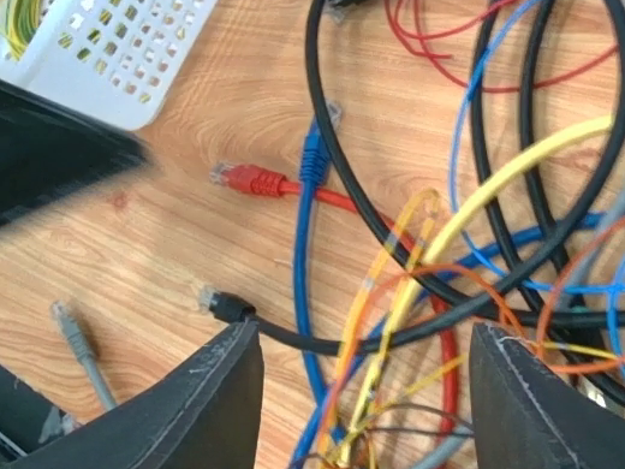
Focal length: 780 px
The spot at pixel (563,254) is at a depth of 29.3cm.
The 3D distance between the spot at pixel (623,391) and the spot at pixel (563,254) comes to 5.8cm.
The spot at pixel (464,336) lies at roughly 31.0cm from the camera.
From the viewpoint of this photo, the spot at pixel (1,334) is 47.1cm away.
Of the pair the spot at pixel (57,464) and the spot at pixel (237,465), the one farther out is the spot at pixel (237,465).
